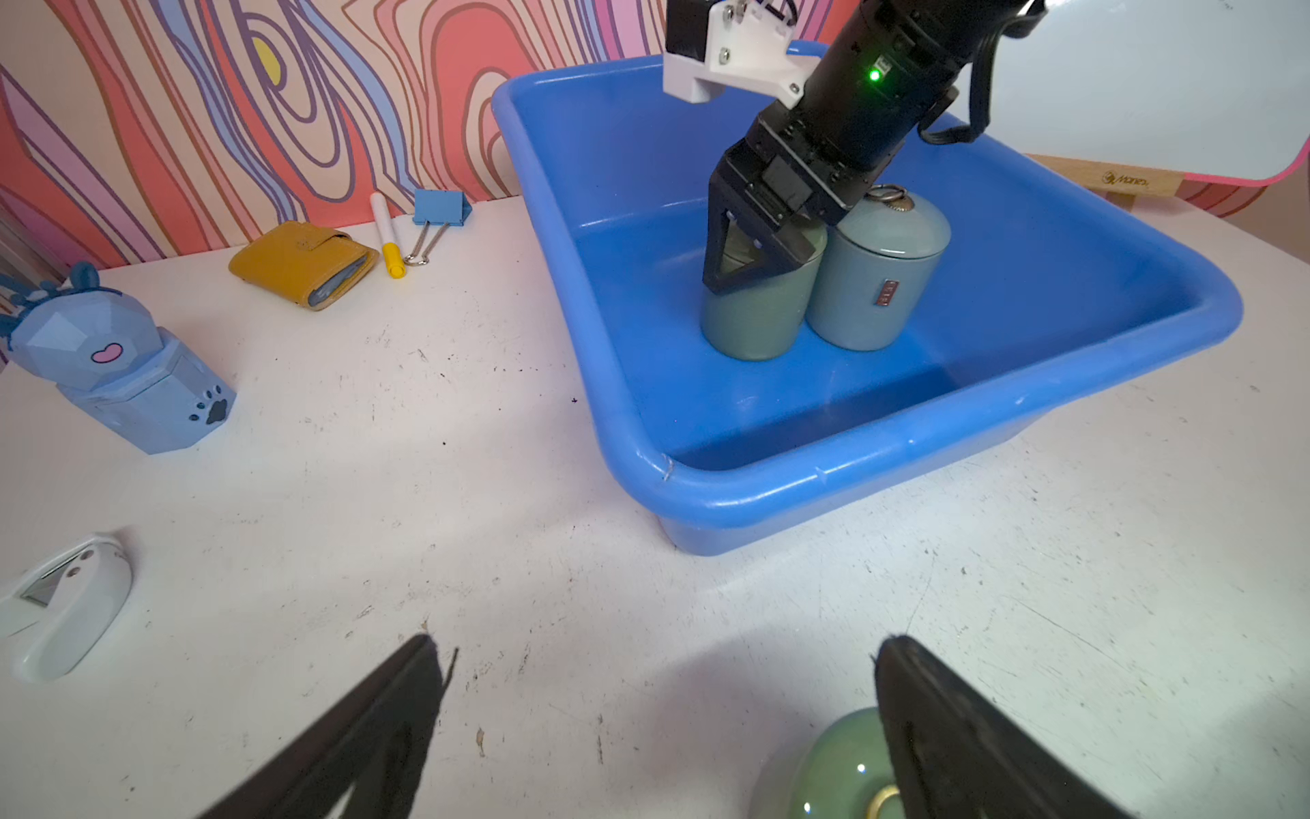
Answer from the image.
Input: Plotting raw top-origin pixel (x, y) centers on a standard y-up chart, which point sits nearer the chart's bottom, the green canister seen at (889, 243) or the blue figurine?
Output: The green canister.
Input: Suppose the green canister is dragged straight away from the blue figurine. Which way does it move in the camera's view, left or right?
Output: Right.
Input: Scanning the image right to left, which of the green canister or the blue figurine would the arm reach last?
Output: The blue figurine.
